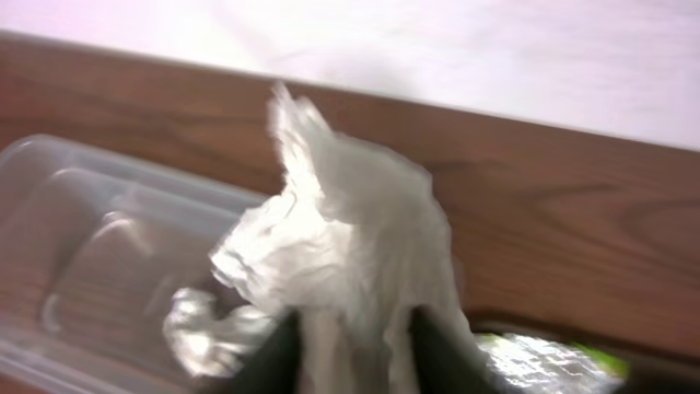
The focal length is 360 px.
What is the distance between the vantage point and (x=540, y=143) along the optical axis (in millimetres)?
379

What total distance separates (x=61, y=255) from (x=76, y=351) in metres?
0.083

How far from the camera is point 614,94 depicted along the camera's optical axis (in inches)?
13.03

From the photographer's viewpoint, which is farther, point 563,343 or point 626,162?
point 626,162

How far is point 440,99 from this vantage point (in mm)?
387

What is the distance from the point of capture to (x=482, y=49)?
32.3 centimetres

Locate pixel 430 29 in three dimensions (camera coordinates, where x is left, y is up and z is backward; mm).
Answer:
(-70, 152, -317)

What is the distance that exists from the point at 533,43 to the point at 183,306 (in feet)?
1.171

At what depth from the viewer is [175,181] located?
24.2cm

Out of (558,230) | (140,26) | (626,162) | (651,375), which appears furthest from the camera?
(140,26)

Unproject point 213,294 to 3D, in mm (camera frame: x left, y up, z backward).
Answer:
(110, -77, -281)

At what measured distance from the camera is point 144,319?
28.8cm

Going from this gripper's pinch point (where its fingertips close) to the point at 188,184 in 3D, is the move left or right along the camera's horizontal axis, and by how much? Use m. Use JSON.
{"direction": "left", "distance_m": 0.110}

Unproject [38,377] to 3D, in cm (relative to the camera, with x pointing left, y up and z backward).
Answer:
(23.6, -13.5, -26.6)

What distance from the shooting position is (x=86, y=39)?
435 millimetres

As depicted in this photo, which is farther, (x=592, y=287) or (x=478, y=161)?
(x=478, y=161)

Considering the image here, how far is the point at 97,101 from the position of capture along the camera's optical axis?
1.347 ft

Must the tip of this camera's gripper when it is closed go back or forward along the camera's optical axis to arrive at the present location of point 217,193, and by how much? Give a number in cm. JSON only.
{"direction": "forward", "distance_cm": 14.5}

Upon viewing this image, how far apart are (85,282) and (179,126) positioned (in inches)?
7.11

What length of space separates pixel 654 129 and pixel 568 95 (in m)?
0.101

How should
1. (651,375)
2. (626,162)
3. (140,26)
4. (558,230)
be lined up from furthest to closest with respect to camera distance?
(140,26), (626,162), (558,230), (651,375)

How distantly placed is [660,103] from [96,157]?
47.9 cm

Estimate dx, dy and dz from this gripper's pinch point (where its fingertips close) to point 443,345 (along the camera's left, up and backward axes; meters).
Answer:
(-0.019, 0.005, 0.026)

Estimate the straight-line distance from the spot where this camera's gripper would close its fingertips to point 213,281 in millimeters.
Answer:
239

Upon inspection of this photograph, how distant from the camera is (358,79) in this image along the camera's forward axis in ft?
1.279

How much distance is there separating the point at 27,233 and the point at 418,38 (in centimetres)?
36.0

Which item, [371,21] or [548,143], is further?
[548,143]
